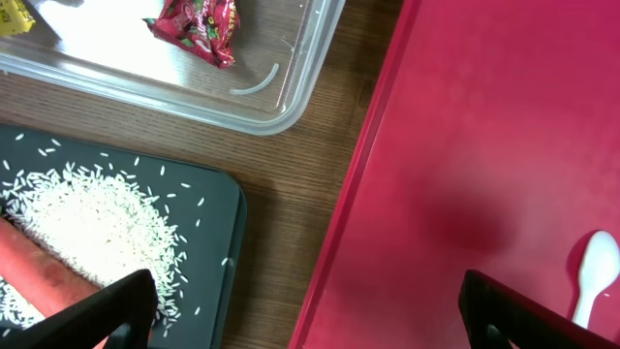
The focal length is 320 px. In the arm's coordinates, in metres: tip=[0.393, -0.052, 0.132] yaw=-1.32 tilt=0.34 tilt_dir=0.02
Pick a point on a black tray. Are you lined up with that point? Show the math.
Black tray: pixel (214, 238)
Going straight down, the gripper lands at: (294, 195)
Gap right in the picture ≈ -0.060 m
Gap up in the picture ≈ -0.031 m
Picture right, in the arm's axes = (cos(yaw), sin(yaw)) = (cos(-1.32), sin(-1.32)) = (0.248, -0.969)
Picture up, in the arm's axes = (-sin(yaw), cos(yaw)) = (0.969, 0.248)
Move = gap right × picture right + gap up × picture up = -0.060 × (0.248, -0.969) + (-0.031) × (0.969, 0.248) = (-0.045, 0.050) m
Goal = tip + move = (0.393, -0.052) + (-0.045, 0.050) = (0.348, -0.002) m
Distance to move = √((-0.045)² + 0.050²) = 0.067 m
Lined up (within 0.02 m)? 0.067 ≥ 0.02, so no
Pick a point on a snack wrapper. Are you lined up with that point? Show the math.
Snack wrapper: pixel (188, 19)
Going straight down, the gripper lands at: (294, 195)
Gap right in the picture ≈ -0.062 m
Gap up in the picture ≈ 0.110 m
Picture right, in the arm's axes = (cos(yaw), sin(yaw)) = (cos(-1.32), sin(-1.32)) = (0.248, -0.969)
Picture up, in the arm's axes = (-sin(yaw), cos(yaw)) = (0.969, 0.248)
Move = gap right × picture right + gap up × picture up = -0.062 × (0.248, -0.969) + 0.110 × (0.969, 0.248) = (0.091, 0.087) m
Goal = tip + move = (0.393, -0.052) + (0.091, 0.087) = (0.484, 0.035) m
Distance to move = √(0.091² + 0.087²) = 0.126 m
Lined up (within 0.02 m)? 0.126 ≥ 0.02, so no
